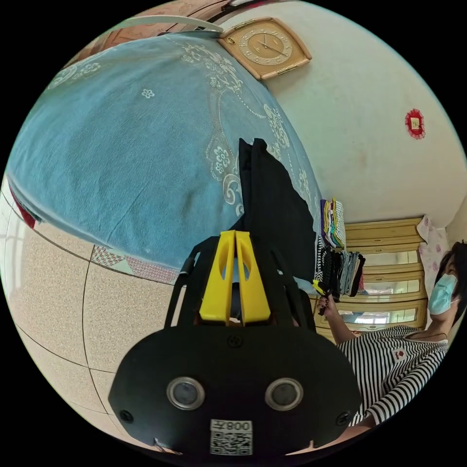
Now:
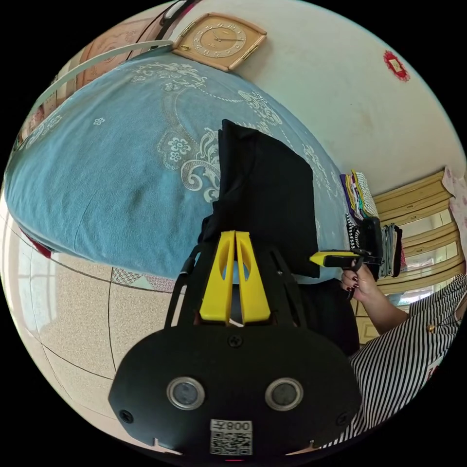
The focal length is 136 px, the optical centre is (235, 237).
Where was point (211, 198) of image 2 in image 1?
[240, 213]
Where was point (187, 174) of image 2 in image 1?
[226, 187]
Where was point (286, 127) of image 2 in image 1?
[291, 150]
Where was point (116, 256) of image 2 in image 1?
[162, 253]
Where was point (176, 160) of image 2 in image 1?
[220, 171]
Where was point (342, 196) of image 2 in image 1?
[319, 219]
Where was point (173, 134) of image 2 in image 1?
[218, 142]
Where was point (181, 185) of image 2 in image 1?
[222, 197]
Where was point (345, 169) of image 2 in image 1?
[326, 196]
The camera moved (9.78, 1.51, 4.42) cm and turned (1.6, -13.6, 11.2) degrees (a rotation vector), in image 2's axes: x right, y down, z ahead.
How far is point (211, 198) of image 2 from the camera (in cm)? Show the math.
Same point in image 1: (240, 213)
Lens distortion: small
Without the rotation = (240, 213) rotated by (-1.6, 13.6, -11.2) degrees = (268, 212)
Parallax in x = 268 - 211 = 57 px
Pixels from centre = 268 - 235 = 33 px
Depth = (focal length * move right - pixels from centre * move ahead) / parallax = (136 * 9.78 - 33 * 4.42) / 57 = (1330.08 - 145.86) / 57 = 1184.22 / 57 = 20.8 cm
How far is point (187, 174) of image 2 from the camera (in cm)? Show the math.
Same point in image 1: (226, 187)
Lens distortion: too large to triangulate
Depth by eye ~ 18.9 cm
